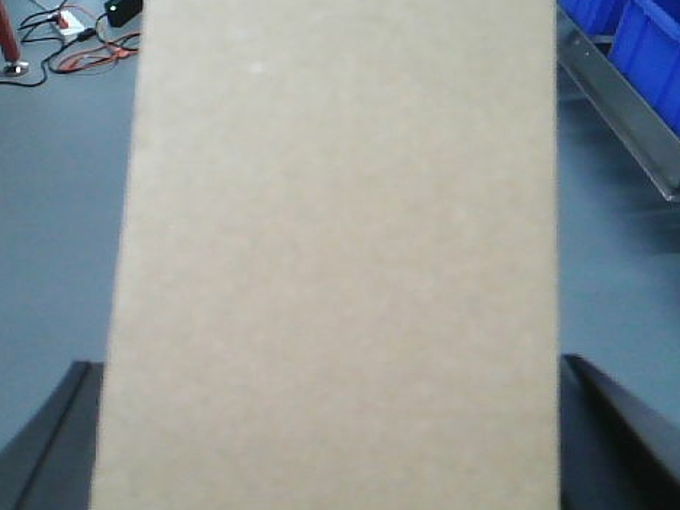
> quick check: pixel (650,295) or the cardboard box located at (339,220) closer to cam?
cardboard box located at (339,220)
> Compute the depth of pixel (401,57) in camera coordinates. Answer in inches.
3.2
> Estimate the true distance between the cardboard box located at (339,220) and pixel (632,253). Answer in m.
1.106
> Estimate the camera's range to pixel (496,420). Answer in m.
0.079
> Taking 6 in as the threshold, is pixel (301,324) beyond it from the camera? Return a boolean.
false
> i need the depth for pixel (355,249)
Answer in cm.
7.9
